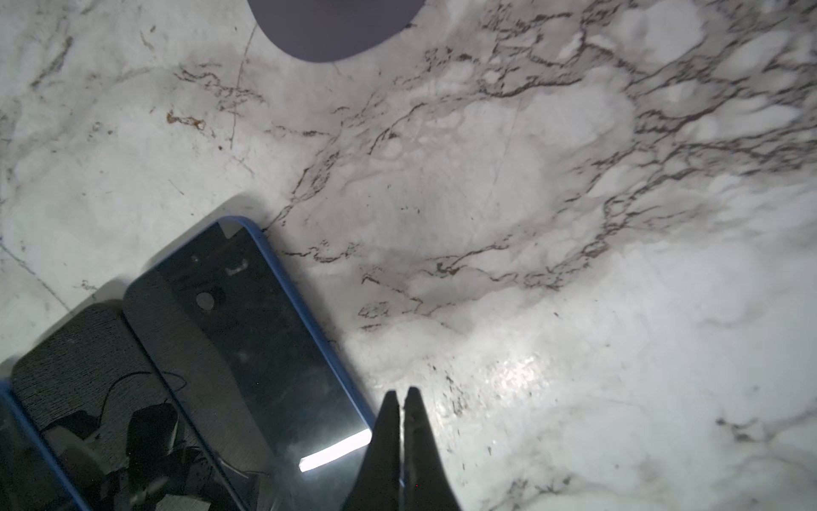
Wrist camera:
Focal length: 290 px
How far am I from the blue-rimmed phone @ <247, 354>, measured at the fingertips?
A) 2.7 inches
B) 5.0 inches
A
